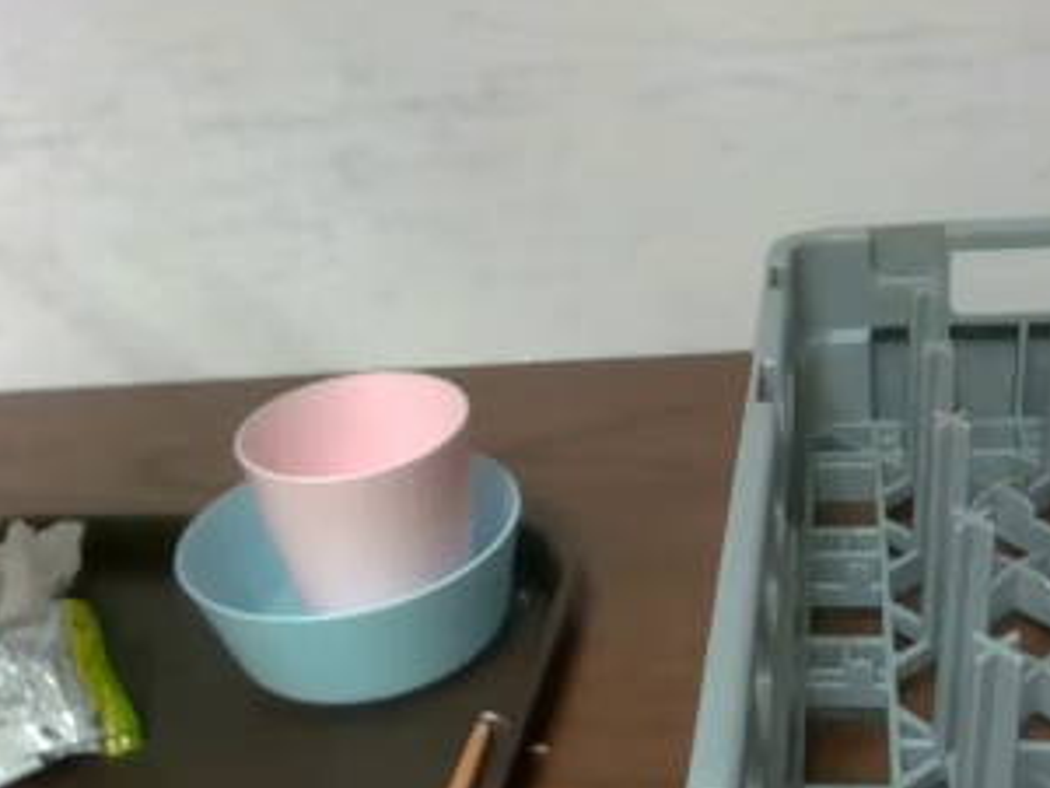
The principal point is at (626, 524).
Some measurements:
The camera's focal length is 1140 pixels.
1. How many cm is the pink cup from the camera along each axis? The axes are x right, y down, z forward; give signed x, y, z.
(-8.9, -0.5, 34.3)
